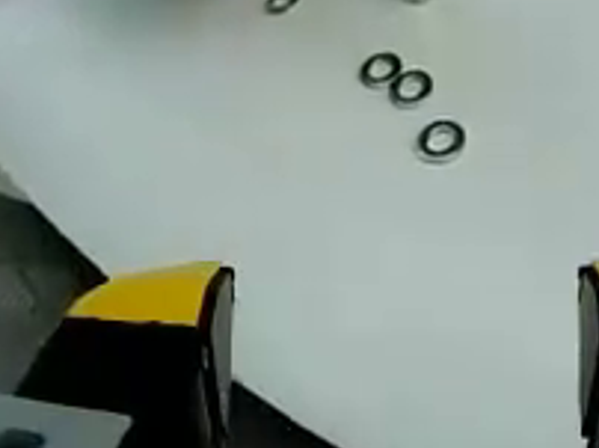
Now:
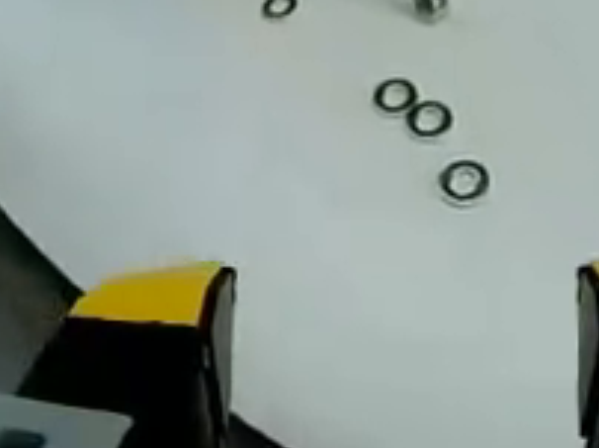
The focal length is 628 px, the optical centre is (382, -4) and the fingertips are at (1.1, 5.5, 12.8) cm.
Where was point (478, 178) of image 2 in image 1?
[454, 136]
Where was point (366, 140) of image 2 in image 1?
[354, 115]
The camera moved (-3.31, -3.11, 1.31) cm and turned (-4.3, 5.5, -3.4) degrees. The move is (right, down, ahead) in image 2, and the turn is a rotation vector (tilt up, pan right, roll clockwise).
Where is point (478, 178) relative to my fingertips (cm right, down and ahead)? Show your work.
In image 1: (454, 136)
Lens distortion: small
With the camera's turn undone = (454, 136) rotated by (4.3, -5.5, 3.4) degrees = (386, 89)
Disparity in x = 386 - 478 = -92 px
Pixels from centre = 386 - 382 = 4 px
Depth = (focal length * move right - pixels from centre * move ahead) / disparity = (628 * (-3.31) - 4 * 1.31) / (-92) = (-2078.68 - 5.24) / (-92) = -2083.92 / (-92) = 22.7 cm
Right of the camera ≈ 3.6 cm
Down from the camera ≈ 6.9 cm
Offset = (right, down, depth) - fingertips = (3.6, 6.9, 22.7) - (1.1, 5.5, 12.8) = (2.5, 1.4, 9.9) cm
Is that point where the fingertips would close? no
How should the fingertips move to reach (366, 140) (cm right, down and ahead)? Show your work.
In image 1: (354, 115)
Lens distortion: small
With the camera's turn undone = (354, 115) rotated by (4.3, -5.5, 3.4) degrees = (288, 64)
Disparity in x = 288 - 366 = -78 px
Pixels from centre = 288 - 382 = -94 px
Depth = (focal length * move right - pixels from centre * move ahead) / disparity = (628 * (-3.31) - (-94) * 1.31) / (-78) = (-2078.68 - (-123.14)) / (-78) = -1955.54 / (-78) = 25.1 cm
Right of the camera = (x - centre x) * depth / focal length = (366 - 382) * 25.1 / 628 = -0.6 cm
Down from the camera = (y - centre y) * depth / focal length = (140 - (-4)) * 25.1 / 628 = 5.8 cm
Offset = (right, down, depth) - fingertips = (-0.6, 5.8, 25.1) - (1.1, 5.5, 12.8) = (-1.7, 0.3, 12.3) cm
Is that point where the fingertips would close? no
